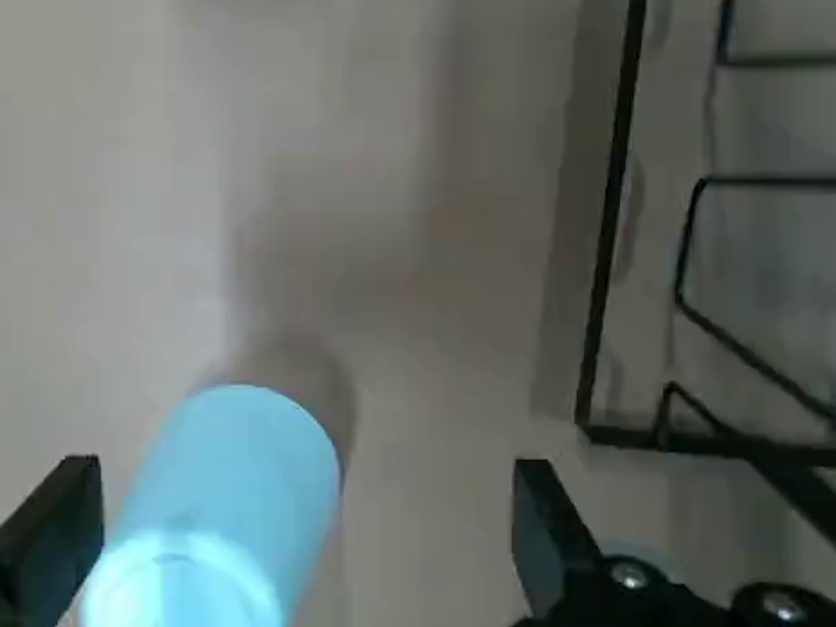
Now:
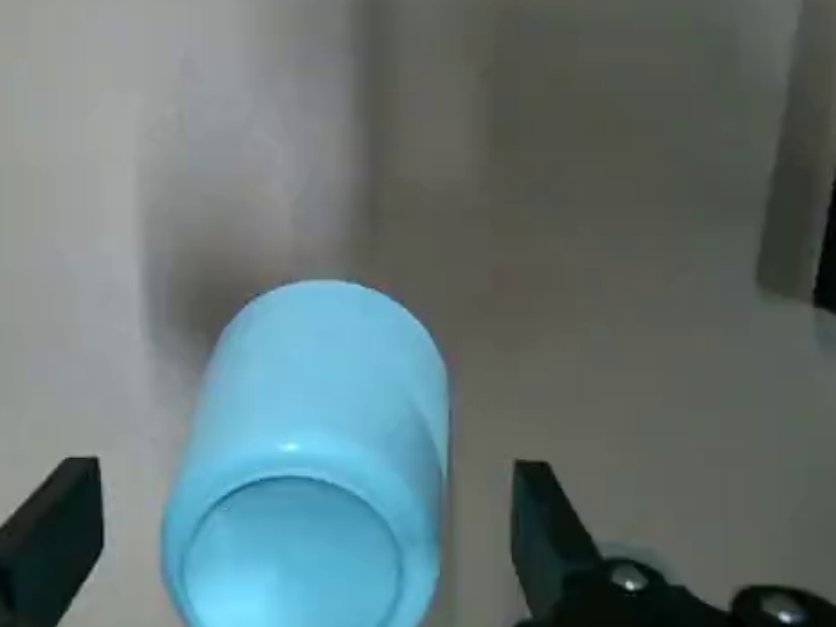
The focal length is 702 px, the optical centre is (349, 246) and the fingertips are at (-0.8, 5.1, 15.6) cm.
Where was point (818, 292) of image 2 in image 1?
[577, 415]
